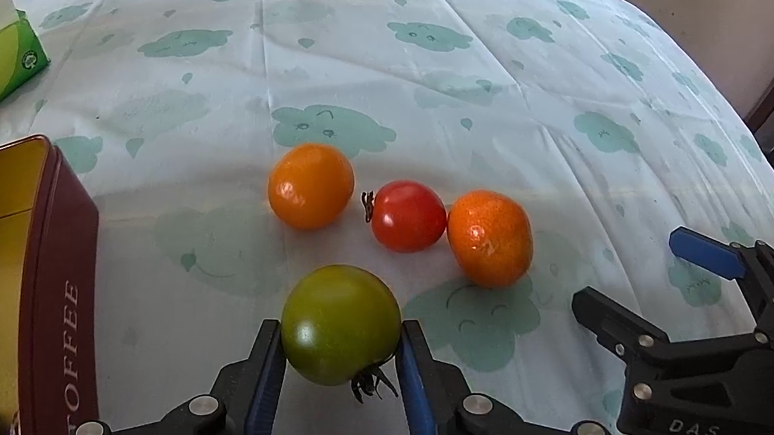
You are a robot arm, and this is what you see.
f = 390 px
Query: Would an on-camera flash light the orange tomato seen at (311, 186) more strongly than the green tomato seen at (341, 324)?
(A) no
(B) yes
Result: A
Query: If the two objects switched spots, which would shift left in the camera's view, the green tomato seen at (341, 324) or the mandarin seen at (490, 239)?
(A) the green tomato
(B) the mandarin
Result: B
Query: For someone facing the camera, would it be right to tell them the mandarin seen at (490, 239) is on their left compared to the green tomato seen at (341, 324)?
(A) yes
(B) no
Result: A
